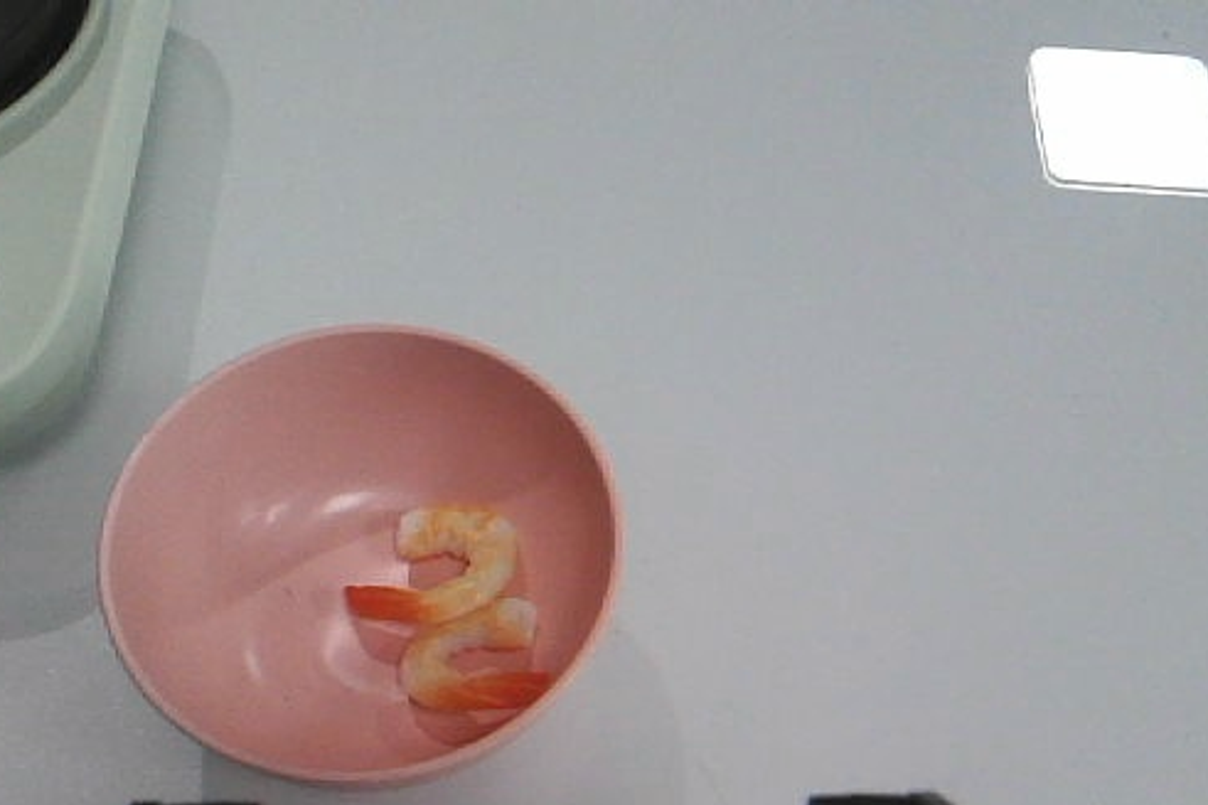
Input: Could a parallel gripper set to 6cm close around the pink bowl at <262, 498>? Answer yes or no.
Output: no
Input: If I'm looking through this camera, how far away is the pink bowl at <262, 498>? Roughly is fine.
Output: 36cm, roughly.
